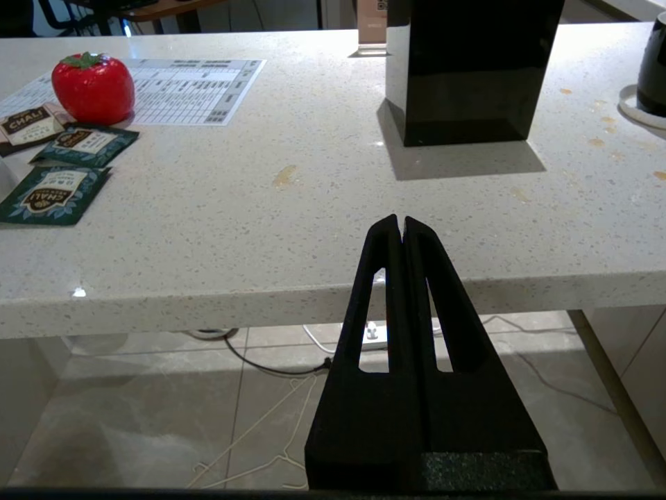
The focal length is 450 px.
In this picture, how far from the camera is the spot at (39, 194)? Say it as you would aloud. four hundred four millimetres
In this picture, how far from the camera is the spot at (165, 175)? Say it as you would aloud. four hundred forty-two millimetres
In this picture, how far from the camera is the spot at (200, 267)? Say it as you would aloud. three hundred forty-one millimetres
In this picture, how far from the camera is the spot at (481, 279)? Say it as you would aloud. three hundred twenty-one millimetres
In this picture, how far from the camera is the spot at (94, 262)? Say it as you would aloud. three hundred forty-nine millimetres
